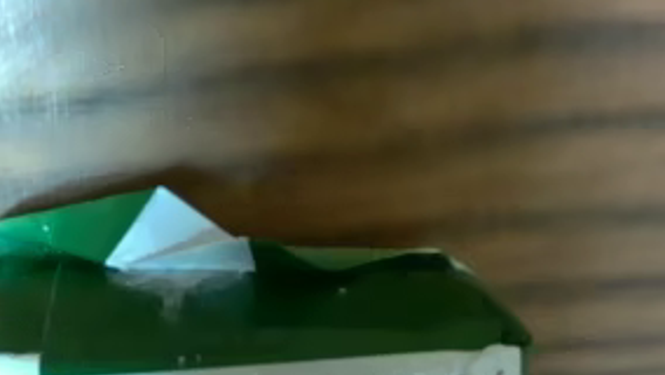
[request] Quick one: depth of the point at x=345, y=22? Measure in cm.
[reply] The point at x=345, y=22 sits about 7.8 centimetres away.
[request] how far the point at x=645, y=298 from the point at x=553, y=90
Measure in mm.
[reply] Somewhere around 27 millimetres.
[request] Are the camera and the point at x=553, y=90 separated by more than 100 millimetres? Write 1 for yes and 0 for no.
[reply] 0
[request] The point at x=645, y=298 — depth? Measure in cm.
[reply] 9.1 centimetres.
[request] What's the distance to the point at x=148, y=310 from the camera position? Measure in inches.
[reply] About 2.6 inches from the camera.
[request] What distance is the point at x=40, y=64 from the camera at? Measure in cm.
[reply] 7.5 centimetres or so.
